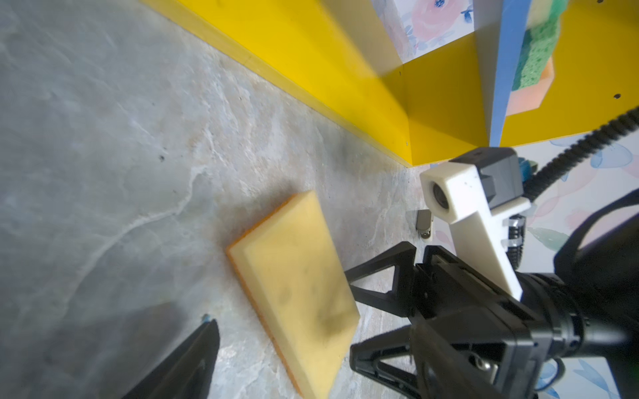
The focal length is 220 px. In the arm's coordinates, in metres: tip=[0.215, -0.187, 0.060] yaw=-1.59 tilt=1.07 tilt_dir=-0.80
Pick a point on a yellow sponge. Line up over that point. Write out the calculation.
Yellow sponge: at (285, 259)
Where the gripper would land: (239, 316)
Offset right in the picture ≈ 0.013 m
Offset up in the picture ≈ 0.028 m
Picture right, in the arm's axes = (cos(yaw), sin(yaw)) = (cos(-1.59), sin(-1.59)) = (-0.019, -1.000)
Picture up, in the arm's axes = (-sin(yaw), cos(yaw)) = (1.000, -0.019)
Move = offset right × picture right + offset up × picture up = 0.013 × (-0.019, -1.000) + 0.028 × (1.000, -0.019) = (0.028, -0.014) m
New position = tip + move = (0.215, -0.187) + (0.028, -0.014) = (0.243, -0.201) m
Distance to move = √(0.028² + (-0.014)²) = 0.031 m
Lined up before the move (within 0.02 m)? 0.031 ≥ 0.02, so no
